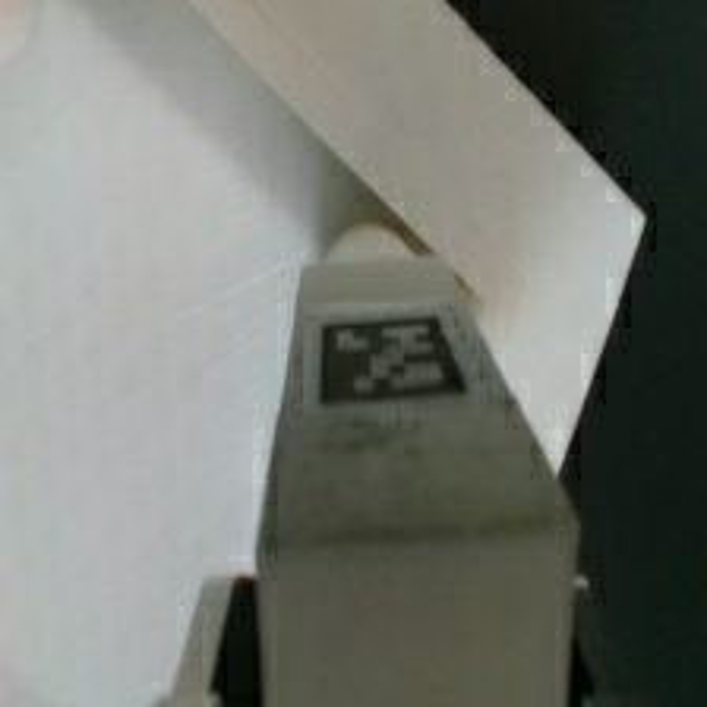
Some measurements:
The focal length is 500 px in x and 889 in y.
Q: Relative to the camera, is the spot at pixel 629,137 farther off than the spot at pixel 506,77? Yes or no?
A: yes
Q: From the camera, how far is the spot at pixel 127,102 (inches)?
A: 5.2 in
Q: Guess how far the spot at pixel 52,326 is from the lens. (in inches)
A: 5.4 in
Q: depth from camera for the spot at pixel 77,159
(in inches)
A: 5.2 in
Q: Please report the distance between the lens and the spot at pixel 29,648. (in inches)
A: 5.9 in
